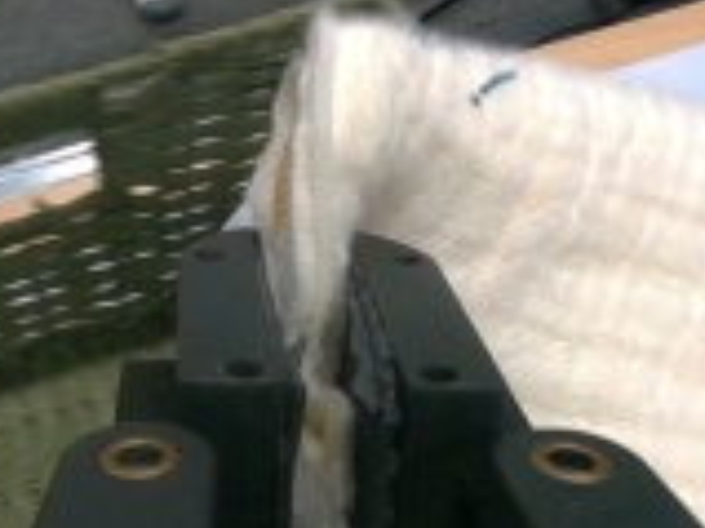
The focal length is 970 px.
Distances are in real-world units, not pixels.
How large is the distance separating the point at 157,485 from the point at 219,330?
0.90 inches

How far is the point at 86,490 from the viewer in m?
0.069

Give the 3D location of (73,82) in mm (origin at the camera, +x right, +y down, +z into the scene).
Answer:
(-76, -49, 259)

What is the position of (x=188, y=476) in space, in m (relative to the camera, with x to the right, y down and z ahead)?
(-0.013, 0.016, 0.072)

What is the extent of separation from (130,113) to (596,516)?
9.04 inches

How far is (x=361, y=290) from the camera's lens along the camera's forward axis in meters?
0.102

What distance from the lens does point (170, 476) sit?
72 millimetres

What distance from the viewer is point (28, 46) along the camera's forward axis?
1439mm

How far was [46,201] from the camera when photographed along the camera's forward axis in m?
0.288

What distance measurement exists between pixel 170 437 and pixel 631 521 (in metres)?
0.036

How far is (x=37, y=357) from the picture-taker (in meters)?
0.327

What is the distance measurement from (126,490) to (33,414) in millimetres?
262

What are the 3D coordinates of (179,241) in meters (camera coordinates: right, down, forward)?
(-0.059, -0.007, 0.324)

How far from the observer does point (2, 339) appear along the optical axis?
0.319m

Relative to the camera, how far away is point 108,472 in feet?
0.237

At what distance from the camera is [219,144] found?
299mm

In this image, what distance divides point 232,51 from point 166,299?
10.4 centimetres
